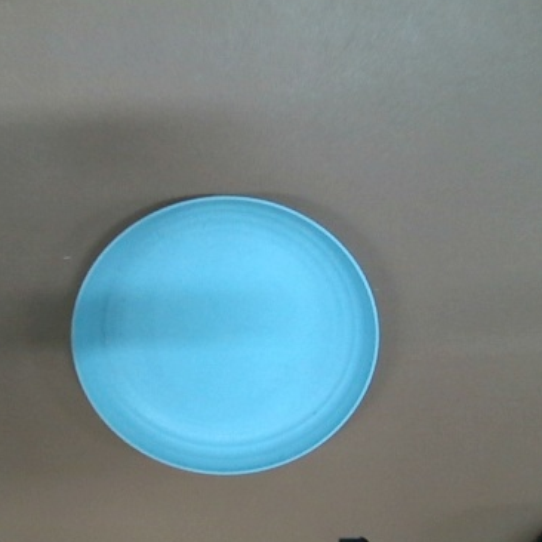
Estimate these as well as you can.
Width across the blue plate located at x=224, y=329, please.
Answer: 20.1 centimetres.
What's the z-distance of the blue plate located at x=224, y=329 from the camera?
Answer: 38.6 centimetres.
